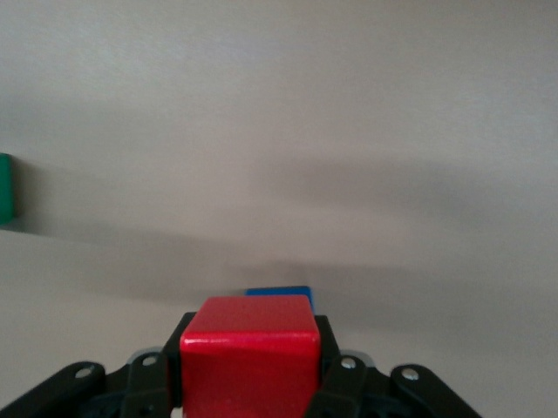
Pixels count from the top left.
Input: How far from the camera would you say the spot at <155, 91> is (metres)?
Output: 0.219
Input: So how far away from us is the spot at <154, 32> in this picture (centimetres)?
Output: 21.0
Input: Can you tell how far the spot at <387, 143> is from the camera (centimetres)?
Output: 22.5
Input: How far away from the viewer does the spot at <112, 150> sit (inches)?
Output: 9.0
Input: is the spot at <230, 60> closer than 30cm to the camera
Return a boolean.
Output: True
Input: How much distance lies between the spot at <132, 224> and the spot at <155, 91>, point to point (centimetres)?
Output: 9.4
